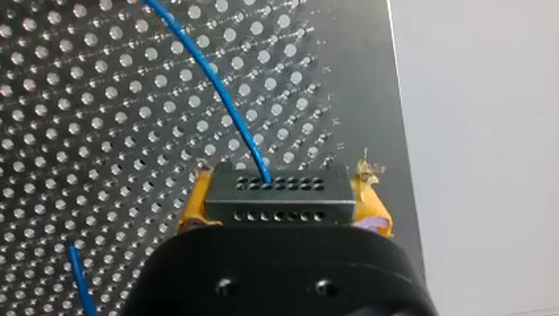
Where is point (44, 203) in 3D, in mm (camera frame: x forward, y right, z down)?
(342, -202, 35)

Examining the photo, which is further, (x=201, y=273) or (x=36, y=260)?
(x=36, y=260)

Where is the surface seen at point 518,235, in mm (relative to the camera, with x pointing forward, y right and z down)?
(357, 217, 65)

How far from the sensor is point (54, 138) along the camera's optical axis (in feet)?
1.052

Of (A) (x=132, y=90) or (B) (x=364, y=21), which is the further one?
(A) (x=132, y=90)

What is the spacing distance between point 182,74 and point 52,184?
0.508 feet

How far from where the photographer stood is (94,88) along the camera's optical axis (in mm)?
304

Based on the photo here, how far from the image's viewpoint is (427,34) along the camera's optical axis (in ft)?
0.982

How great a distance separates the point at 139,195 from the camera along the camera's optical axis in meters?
0.335

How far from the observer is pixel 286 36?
284 mm

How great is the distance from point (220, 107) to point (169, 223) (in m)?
0.114

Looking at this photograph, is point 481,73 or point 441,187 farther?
point 441,187

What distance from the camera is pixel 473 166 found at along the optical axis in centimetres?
33.2

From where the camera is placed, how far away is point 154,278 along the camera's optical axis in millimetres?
76

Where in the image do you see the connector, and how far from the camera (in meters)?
(277, 204), 0.113 meters

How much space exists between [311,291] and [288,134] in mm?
243

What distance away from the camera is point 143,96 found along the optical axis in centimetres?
30.5

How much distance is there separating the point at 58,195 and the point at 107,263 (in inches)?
2.97
